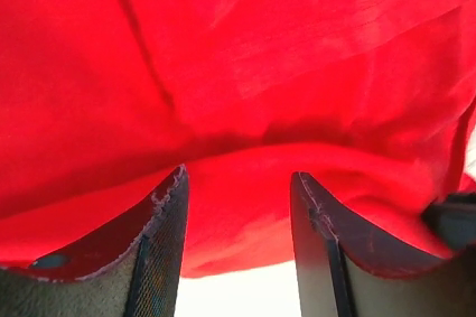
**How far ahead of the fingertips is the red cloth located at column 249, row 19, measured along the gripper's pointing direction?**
~0.058 metres.

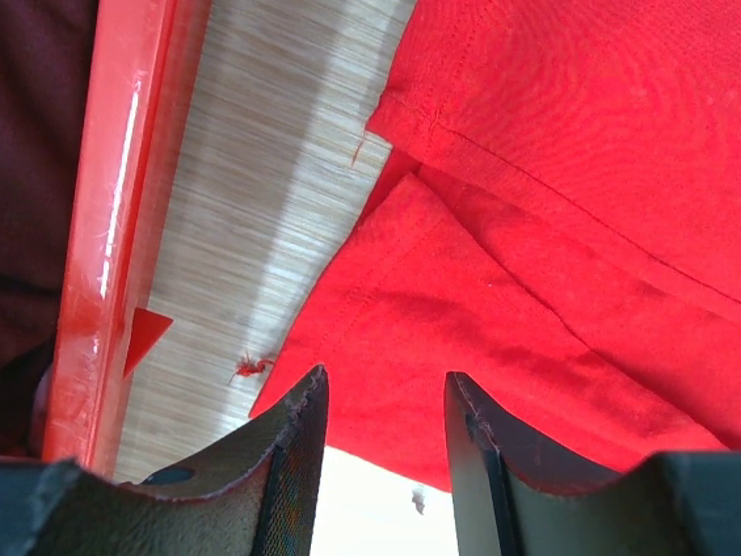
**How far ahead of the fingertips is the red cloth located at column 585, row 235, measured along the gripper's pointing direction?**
~0.066 metres.

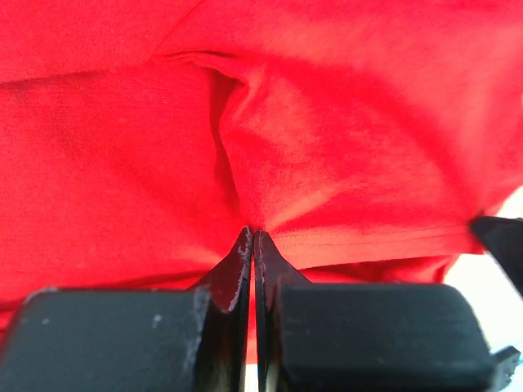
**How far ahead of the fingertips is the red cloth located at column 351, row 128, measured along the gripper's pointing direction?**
~0.047 metres.

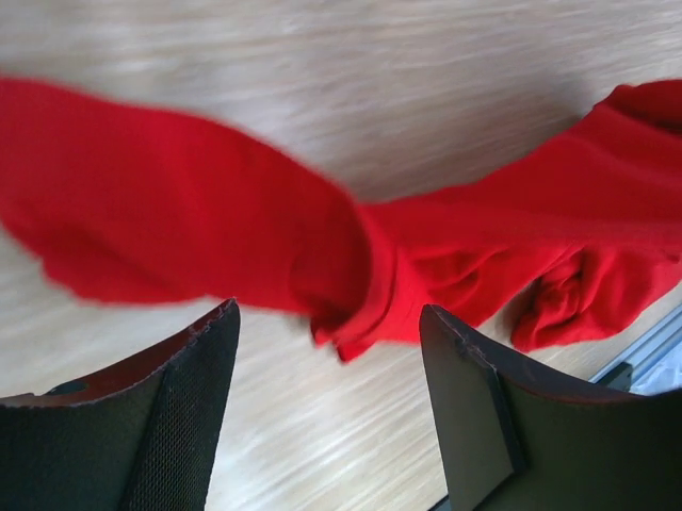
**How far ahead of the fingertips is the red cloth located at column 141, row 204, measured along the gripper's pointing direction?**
~0.041 metres.

